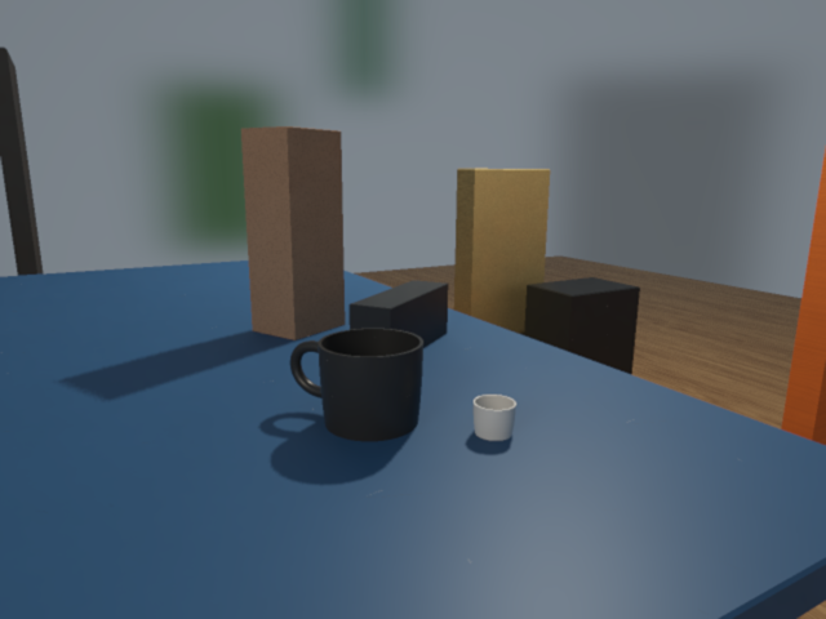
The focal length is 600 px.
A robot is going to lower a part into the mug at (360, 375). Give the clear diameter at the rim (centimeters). roughly 8.1 centimetres
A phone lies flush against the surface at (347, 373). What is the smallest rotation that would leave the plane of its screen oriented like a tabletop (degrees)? roughly 89°
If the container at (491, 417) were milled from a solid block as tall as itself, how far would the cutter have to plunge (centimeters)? roughly 2.4 centimetres
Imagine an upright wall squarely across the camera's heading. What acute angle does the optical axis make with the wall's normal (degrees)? roughly 13°
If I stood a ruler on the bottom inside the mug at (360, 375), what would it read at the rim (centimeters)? roughly 6.6 centimetres
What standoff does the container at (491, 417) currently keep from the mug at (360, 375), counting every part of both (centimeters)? roughly 4.4 centimetres
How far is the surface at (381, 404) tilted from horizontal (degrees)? roughly 87°
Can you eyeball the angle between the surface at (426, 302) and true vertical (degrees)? roughly 1°
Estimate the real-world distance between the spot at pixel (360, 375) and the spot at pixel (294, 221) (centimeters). roughly 32.1 centimetres
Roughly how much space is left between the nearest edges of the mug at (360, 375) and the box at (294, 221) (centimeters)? roughly 20.8 centimetres
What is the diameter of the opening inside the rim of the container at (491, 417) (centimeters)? roughly 3.1 centimetres
